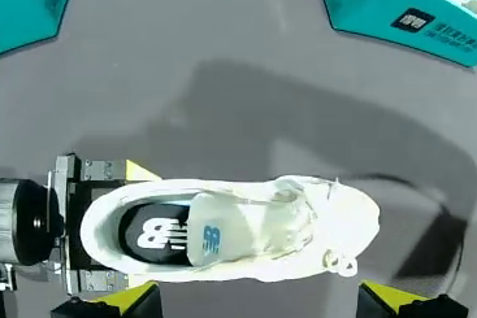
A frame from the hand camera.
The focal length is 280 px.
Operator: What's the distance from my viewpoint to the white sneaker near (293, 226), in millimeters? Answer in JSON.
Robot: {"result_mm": 231}
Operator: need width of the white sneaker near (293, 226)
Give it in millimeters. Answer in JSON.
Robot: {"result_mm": 79}
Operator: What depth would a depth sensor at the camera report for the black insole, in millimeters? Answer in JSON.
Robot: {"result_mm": 241}
